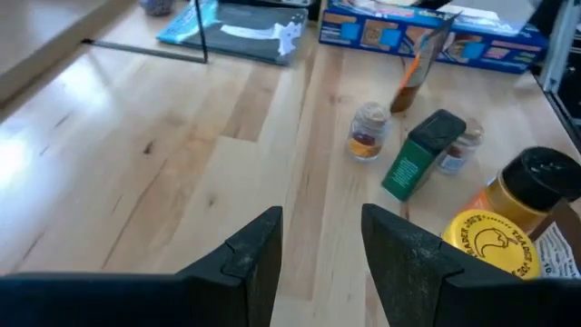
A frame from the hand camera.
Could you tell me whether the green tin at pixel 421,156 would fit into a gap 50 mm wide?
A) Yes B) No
A
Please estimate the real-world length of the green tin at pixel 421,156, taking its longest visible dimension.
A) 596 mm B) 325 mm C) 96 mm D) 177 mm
C
